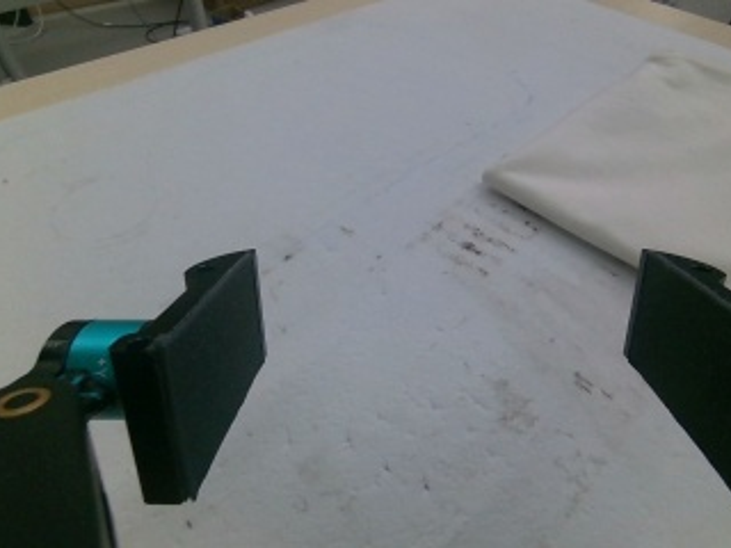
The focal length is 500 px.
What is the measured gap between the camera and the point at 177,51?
0.415 metres

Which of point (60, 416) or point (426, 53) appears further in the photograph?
point (426, 53)

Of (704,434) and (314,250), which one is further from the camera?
(314,250)

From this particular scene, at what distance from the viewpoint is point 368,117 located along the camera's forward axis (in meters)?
0.319

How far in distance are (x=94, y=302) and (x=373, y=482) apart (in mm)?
141

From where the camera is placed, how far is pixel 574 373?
190 mm

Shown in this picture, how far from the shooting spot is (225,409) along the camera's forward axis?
88mm

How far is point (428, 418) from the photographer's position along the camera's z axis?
0.588 ft

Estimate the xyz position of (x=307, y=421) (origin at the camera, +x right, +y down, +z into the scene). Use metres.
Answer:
(-0.021, 0.053, 0.180)

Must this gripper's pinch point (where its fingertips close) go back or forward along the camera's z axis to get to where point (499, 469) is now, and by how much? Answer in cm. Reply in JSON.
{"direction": "forward", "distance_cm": 5.4}

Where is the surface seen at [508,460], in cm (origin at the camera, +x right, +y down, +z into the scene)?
(5.0, 6.5, 16.8)

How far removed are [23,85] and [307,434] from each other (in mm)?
363

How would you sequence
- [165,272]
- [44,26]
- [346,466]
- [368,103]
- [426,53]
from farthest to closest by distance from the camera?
[44,26] → [426,53] → [368,103] → [165,272] → [346,466]

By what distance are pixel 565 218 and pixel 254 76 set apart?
0.779 feet

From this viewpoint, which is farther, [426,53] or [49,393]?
[426,53]

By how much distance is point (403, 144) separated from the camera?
298 millimetres

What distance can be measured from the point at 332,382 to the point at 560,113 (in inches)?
9.71

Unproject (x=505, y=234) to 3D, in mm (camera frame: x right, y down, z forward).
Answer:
(71, -20, 244)

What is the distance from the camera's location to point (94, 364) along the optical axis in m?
0.078

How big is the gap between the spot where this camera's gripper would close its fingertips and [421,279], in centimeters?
11.3

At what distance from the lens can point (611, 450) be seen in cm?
16.9

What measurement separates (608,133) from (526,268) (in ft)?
0.470

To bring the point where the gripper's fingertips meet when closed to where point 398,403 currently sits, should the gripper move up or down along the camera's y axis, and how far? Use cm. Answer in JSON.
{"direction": "down", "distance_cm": 4.0}

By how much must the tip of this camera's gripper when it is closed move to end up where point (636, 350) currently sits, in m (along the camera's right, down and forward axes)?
(0.040, 0.009, -0.010)

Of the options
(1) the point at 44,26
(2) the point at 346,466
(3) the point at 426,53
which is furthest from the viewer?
(1) the point at 44,26

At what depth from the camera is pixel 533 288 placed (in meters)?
0.220

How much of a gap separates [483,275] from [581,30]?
0.318 metres
